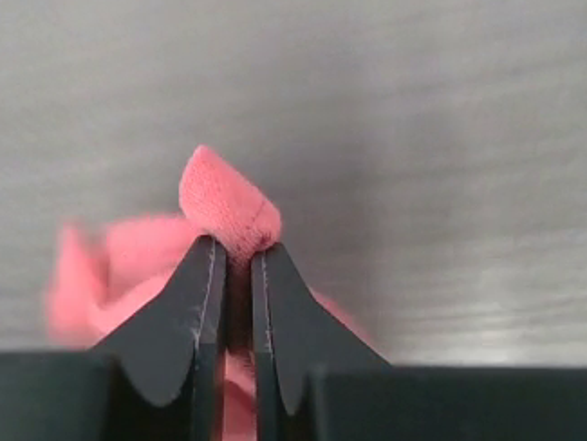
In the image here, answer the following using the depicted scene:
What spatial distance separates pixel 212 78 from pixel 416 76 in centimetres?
10.3

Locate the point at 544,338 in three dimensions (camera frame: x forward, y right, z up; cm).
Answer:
(31.0, 10.6, -5.0)

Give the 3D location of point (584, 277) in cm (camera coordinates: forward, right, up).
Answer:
(30.4, 12.1, -2.3)

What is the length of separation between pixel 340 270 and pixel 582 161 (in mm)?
116

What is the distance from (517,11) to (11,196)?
28.6 cm

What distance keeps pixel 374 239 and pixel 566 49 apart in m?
0.117

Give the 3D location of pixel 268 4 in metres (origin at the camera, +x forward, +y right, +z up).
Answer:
(0.347, -0.013, 0.108)

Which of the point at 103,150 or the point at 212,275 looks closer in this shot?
the point at 212,275

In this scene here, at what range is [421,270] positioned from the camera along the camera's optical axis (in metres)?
0.326

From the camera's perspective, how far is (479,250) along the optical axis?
0.318 meters

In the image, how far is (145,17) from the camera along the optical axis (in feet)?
1.209

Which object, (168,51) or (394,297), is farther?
(168,51)

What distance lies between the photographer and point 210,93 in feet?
1.172

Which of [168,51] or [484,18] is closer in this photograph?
[484,18]

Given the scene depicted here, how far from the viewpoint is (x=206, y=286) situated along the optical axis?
0.368ft

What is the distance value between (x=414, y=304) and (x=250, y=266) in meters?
0.208

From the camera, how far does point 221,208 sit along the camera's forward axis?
0.460 ft

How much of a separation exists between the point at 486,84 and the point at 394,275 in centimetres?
9.5

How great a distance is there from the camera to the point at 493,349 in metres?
0.316

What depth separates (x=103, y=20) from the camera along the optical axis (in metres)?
0.377

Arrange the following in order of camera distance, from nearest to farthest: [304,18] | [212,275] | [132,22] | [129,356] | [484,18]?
[129,356] → [212,275] → [484,18] → [304,18] → [132,22]

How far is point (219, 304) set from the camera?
10.8 cm

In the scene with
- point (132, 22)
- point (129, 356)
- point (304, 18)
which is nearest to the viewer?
point (129, 356)
